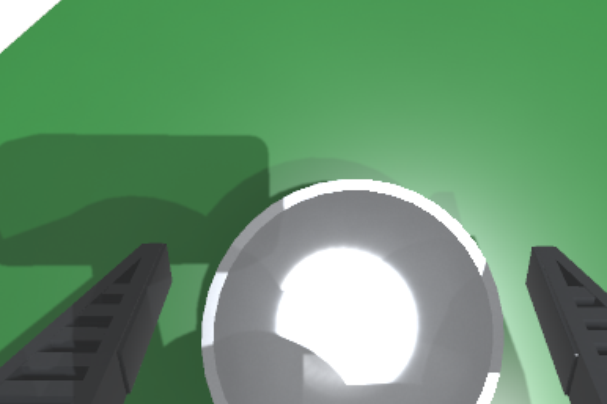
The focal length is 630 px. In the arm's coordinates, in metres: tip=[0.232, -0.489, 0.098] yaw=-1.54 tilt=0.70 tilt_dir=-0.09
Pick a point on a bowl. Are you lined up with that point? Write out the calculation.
Bowl: pixel (353, 308)
Spot straight below the gripper: (339, 263)
Offset right in the picture ≈ 0.005 m
Offset up in the picture ≈ -0.013 m
Picture right, in the arm's axes = (cos(yaw), sin(yaw)) = (cos(-1.54), sin(-1.54)) = (0.031, -1.000)
Picture up, in the arm's axes = (-sin(yaw), cos(yaw)) = (1.000, 0.031)
Move = offset right × picture right + offset up × picture up = 0.005 × (0.031, -1.000) + (-0.013) × (1.000, 0.031) = (-0.013, -0.005) m
New position = tip + move = (0.232, -0.489) + (-0.013, -0.005) = (0.219, -0.494) m
Length of the move = √((-0.013)² + (-0.005)²) = 0.014 m
Lined up (within 0.02 m)? 0.014 < 0.02, so yes
